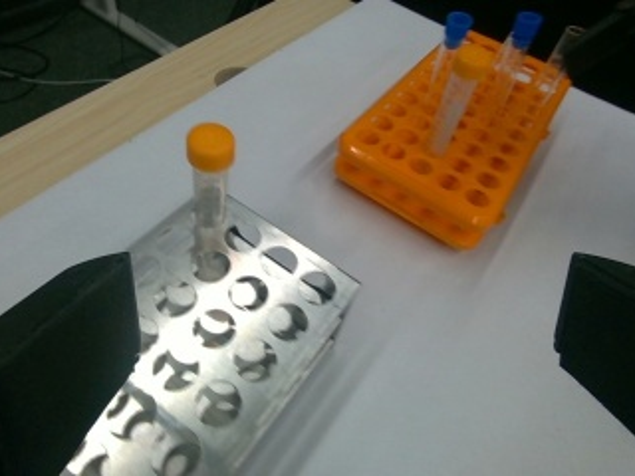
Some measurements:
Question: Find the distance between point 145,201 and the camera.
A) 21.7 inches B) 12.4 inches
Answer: B) 12.4 inches

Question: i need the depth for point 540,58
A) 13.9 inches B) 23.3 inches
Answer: B) 23.3 inches

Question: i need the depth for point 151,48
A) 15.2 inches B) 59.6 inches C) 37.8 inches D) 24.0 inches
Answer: B) 59.6 inches

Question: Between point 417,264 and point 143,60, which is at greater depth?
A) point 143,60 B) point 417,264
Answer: A) point 143,60

